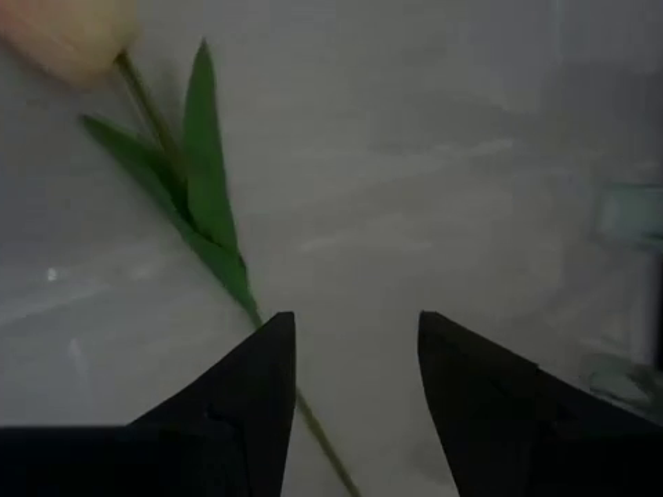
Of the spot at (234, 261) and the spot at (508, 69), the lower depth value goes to the spot at (234, 261).
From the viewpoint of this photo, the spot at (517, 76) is 30.8 centimeters away.
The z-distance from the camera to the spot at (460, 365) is 7.7 centimeters.
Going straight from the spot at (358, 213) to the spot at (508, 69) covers 15.0 centimeters.
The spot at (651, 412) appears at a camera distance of 39.4 centimeters.
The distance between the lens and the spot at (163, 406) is 6.0 centimeters.
